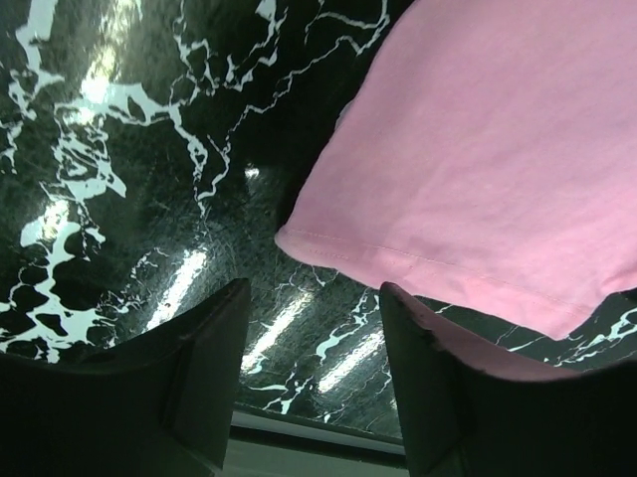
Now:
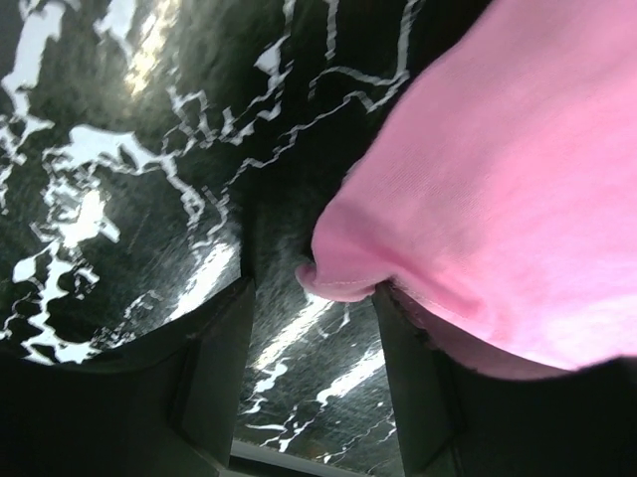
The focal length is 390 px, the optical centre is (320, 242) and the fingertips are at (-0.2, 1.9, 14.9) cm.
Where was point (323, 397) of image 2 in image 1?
[322, 351]
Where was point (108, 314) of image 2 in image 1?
[115, 276]
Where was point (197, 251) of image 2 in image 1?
[201, 203]
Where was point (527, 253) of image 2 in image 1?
[497, 188]
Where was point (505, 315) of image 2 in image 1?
[481, 251]
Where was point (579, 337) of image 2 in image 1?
[550, 269]
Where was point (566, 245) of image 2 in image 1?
[531, 179]
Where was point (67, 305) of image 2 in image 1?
[73, 269]
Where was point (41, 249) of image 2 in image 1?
[49, 210]
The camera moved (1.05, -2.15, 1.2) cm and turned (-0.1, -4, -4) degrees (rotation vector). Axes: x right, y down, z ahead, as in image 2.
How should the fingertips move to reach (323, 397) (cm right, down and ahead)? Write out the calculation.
In image 1: (322, 351)
Lens distortion: small
Corrected for the turn = (322, 351) rotated by (0.1, 4, 4) degrees = (342, 351)
Disparity in y = 351 - 397 = -46 px
Pixels from centre = 351 - 242 = 109 px
Depth = (focal length * move down - pixels from centre * move ahead) / disparity = (390 * (-2.15) - 109 * 1.2) / (-46) = (-838.5 - 130.8) / (-46) = -969.3 / (-46) = 21.1 cm
Right of the camera = (x - centre x) * depth / focal length = (323 - 320) * 21.1 / 390 = 0.2 cm
Down from the camera = (y - centre y) * depth / focal length = (397 - 242) * 21.1 / 390 = 8.4 cm
From the fingertips = (right, down, depth) - fingertips = (0.2, 8.4, 21.1) - (-0.2, 1.9, 14.9) = (0.4, 6.5, 6.2) cm
If I closed now, would that point be between the fingertips? no
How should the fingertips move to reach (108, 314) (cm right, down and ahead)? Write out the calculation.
In image 1: (115, 276)
Lens distortion: small
Corrected for the turn = (115, 276) rotated by (0.1, 4, 4) degrees = (147, 261)
Disparity in y = 261 - 314 = -53 px
Pixels from centre = 261 - 242 = 19 px
Depth = (focal length * move down - pixels from centre * move ahead) / disparity = (390 * (-2.15) - 19 * 1.2) / (-53) = (-838.5 - 22.8) / (-53) = -861.3 / (-53) = 16.3 cm
Right of the camera = (x - centre x) * depth / focal length = (108 - 320) * 16.3 / 390 = -8.9 cm
Down from the camera = (y - centre y) * depth / focal length = (314 - 242) * 16.3 / 390 = 3.0 cm
From the fingertips = (right, down, depth) - fingertips = (-8.9, 3.0, 16.3) - (-0.2, 1.9, 14.9) = (-8.7, 1.1, 1.4) cm
If I closed now, would that point be between the fingertips? no
